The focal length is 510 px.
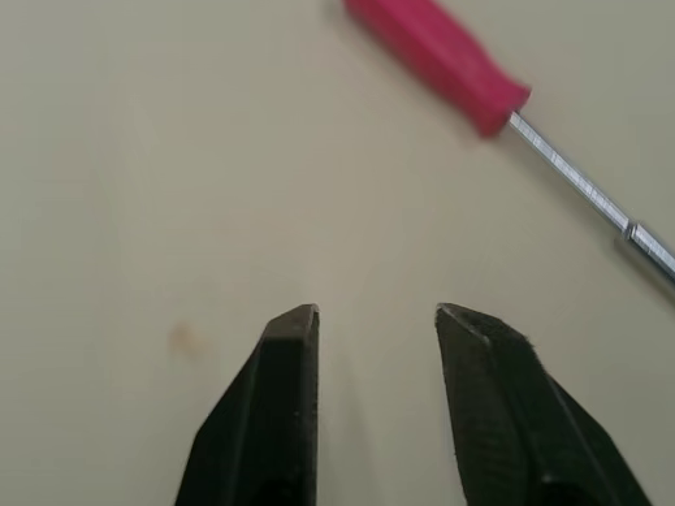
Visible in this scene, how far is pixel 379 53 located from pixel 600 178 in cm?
8.7

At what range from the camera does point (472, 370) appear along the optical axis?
0.076 meters

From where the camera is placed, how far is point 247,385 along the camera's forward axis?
6.9cm

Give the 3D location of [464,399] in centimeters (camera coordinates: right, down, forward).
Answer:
(2.0, 2.3, 7.8)

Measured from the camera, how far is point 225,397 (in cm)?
6.9

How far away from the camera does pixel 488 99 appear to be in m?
0.169

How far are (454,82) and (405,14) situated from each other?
0.029 m

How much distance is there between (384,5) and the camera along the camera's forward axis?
0.178 m

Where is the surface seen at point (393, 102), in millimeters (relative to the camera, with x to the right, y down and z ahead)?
(19, -52, 178)

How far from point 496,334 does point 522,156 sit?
0.112 meters

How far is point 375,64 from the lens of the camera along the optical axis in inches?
7.19

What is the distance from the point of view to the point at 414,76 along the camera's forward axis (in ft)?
0.599

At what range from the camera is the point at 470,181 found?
6.58 inches

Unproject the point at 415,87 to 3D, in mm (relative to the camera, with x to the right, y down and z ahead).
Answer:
(27, -57, 180)

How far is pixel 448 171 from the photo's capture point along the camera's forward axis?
0.168m
